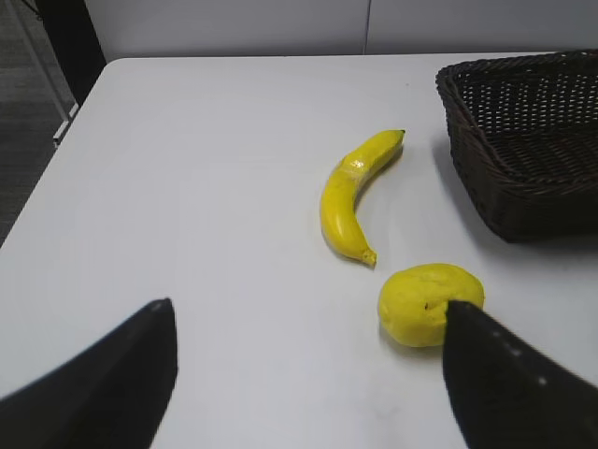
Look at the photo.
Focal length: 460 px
distance from camera to the basket @ (522,186)? Reply in plain English.

The depth of the basket @ (522,186) is 38.3 centimetres.

What lateral correction lines the TCP up with the basket @ (522,186)? Reply in plain English.

The TCP must translate sideways to align with the basket @ (522,186), by 18.0 centimetres right.

